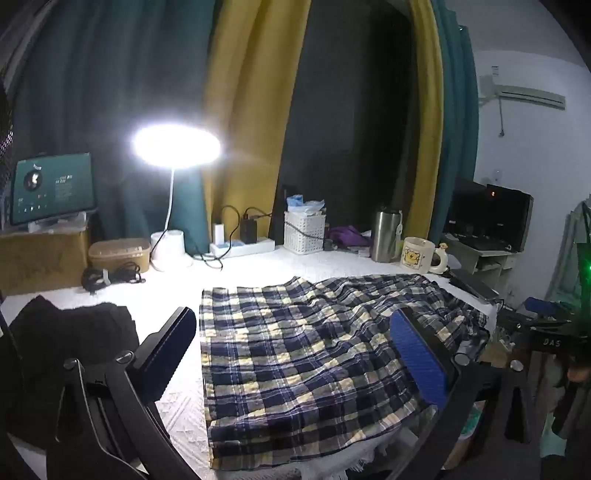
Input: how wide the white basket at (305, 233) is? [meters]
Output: approx. 0.122 m
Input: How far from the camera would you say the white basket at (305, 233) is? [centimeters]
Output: approx. 64.5 cm
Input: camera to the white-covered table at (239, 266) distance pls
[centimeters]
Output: approx. 55.6 cm
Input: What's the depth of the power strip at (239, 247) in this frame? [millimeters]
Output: approx. 618 mm
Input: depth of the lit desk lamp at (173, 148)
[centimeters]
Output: approx. 39.5 cm
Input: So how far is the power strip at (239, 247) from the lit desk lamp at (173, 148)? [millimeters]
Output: approx. 324 mm
